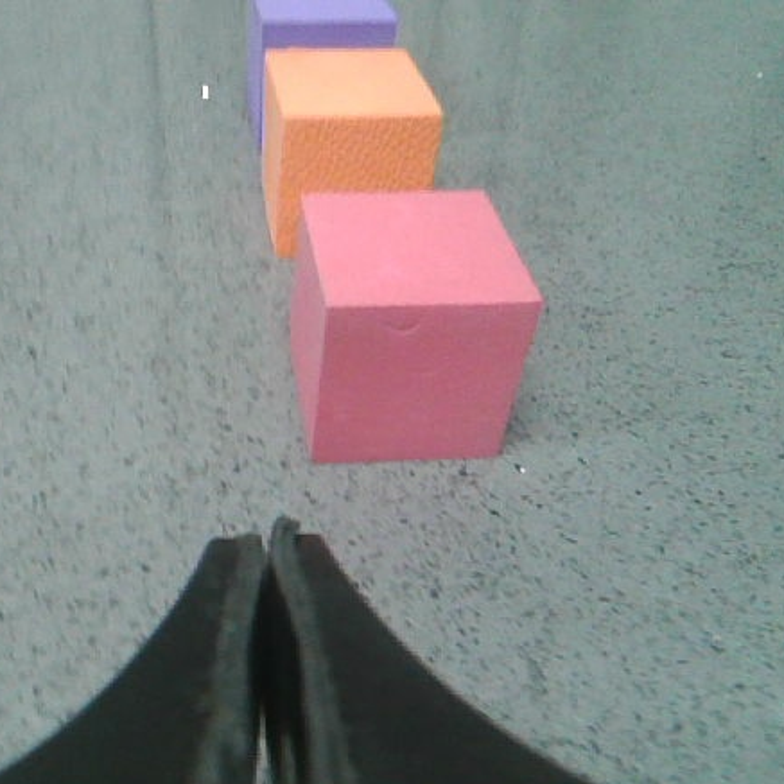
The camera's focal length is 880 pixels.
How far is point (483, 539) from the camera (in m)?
0.250
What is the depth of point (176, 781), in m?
0.064
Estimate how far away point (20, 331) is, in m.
0.318
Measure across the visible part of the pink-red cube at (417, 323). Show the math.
True size ≈ 8.2 cm
Endpoints: (417, 192), (417, 458)
Apparent size = 458 − 192 = 266 px
